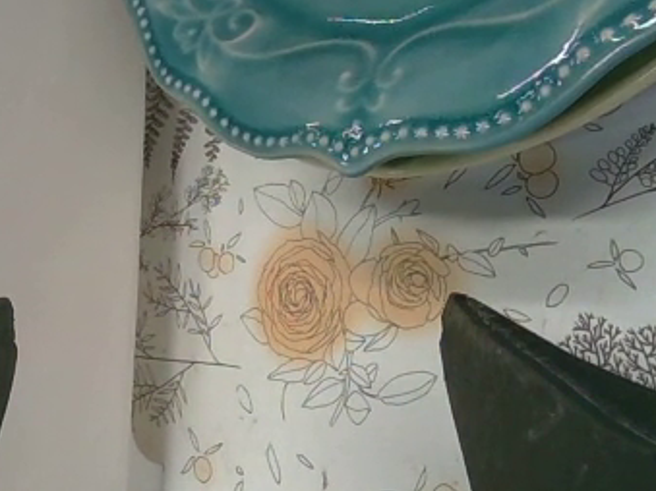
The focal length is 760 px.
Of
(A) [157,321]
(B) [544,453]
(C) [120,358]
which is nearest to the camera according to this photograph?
(B) [544,453]

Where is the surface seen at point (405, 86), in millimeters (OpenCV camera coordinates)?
(17, -35, 168)

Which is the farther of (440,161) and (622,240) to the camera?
(622,240)

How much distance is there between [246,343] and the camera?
269 millimetres

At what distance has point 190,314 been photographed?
0.945 feet

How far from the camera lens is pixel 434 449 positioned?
0.22 m

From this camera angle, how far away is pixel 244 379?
0.880 feet

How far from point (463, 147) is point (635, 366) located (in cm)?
7.6

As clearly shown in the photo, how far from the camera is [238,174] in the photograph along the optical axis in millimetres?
280

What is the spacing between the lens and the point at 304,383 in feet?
0.83

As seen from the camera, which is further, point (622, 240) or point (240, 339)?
point (240, 339)

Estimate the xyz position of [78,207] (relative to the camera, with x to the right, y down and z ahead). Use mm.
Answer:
(-85, -13, 250)

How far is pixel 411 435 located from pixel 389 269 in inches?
1.94

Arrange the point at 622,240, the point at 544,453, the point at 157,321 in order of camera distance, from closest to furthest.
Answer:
1. the point at 544,453
2. the point at 622,240
3. the point at 157,321

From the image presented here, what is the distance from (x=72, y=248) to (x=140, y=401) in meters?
0.08

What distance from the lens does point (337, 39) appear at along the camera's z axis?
191 millimetres

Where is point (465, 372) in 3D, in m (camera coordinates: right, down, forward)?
(0.024, 0.022, 0.138)

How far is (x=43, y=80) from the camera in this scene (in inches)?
9.39

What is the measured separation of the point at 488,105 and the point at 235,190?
14.3cm

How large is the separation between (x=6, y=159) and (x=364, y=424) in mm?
137

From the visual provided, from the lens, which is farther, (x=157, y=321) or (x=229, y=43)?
(x=157, y=321)

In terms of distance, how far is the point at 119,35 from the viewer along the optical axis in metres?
0.27

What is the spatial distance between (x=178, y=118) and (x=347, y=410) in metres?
0.14
